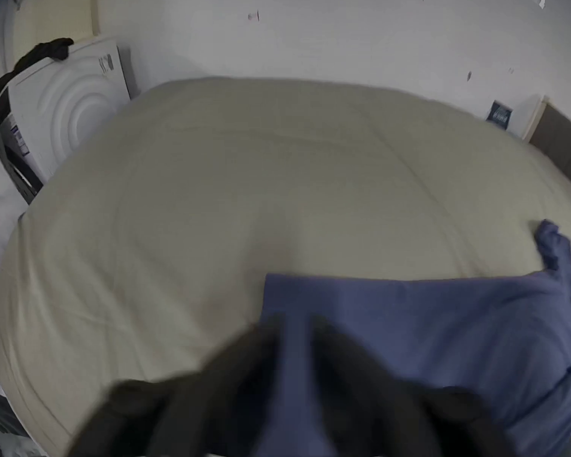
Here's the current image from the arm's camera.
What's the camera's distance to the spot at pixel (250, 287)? 7.0 in
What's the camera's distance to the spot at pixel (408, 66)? 24.6 in
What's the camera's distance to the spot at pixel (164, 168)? 11.3 in
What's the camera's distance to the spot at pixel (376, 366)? 2.5 in
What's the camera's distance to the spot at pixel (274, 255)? 7.7 in
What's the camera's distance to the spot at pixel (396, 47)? 22.6 in
